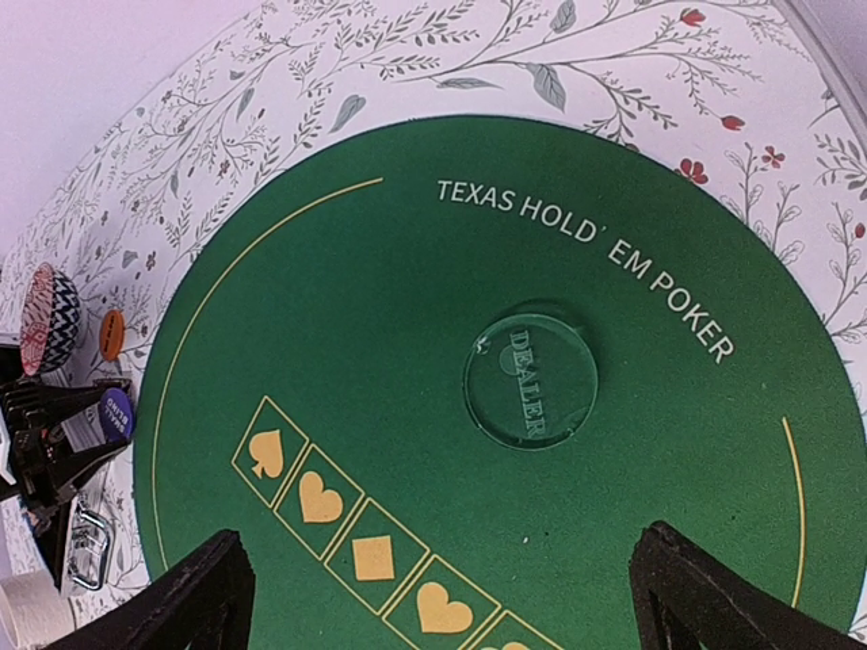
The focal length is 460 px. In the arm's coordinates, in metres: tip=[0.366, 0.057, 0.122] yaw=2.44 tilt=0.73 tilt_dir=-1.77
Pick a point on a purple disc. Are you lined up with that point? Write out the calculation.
Purple disc: at (115, 406)
Where the gripper would land if lowered vertically: (540, 480)
Gap right in the image: about -0.336 m
Gap up in the image: about 0.029 m
Image right, in the arm's axes = (cos(yaw), sin(yaw)) = (cos(2.44), sin(2.44)) = (-0.764, 0.645)
Image up, in the arm's axes = (-sin(yaw), cos(yaw)) = (-0.645, -0.764)
Move = gap right * image right + gap up * image up = -0.336 * (-0.764, 0.645) + 0.029 * (-0.645, -0.764) = (0.238, -0.239) m
Goal = tip + move = (0.366, 0.057) + (0.238, -0.239) = (0.604, -0.182) m
Length of the move = sqrt(0.238^2 + (-0.239)^2) = 0.337 m
Lined up (within 0.02 m)? 0.337 >= 0.02, so no
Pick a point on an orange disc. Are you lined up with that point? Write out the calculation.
Orange disc: at (113, 324)
Where the gripper would land if lowered vertically: (540, 480)
Gap right in the image: about -0.370 m
Gap up in the image: about 0.103 m
Image right, in the arm's axes = (cos(yaw), sin(yaw)) = (cos(2.44), sin(2.44)) = (-0.764, 0.645)
Image up, in the arm's axes = (-sin(yaw), cos(yaw)) = (-0.645, -0.764)
Move = gap right * image right + gap up * image up = -0.370 * (-0.764, 0.645) + 0.103 * (-0.645, -0.764) = (0.216, -0.317) m
Goal = tip + move = (0.366, 0.057) + (0.216, -0.317) = (0.582, -0.260) m
Length of the move = sqrt(0.216^2 + (-0.317)^2) = 0.384 m
Lined up (within 0.02 m)? 0.384 >= 0.02, so no
